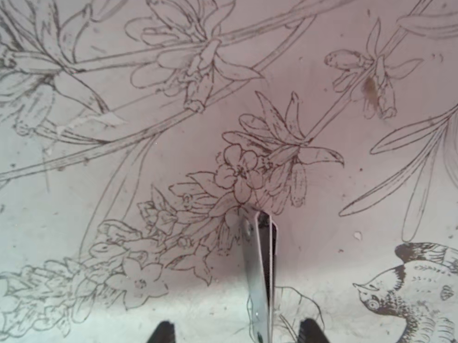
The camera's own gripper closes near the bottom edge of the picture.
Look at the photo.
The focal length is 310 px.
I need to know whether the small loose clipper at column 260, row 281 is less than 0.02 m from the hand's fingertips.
No
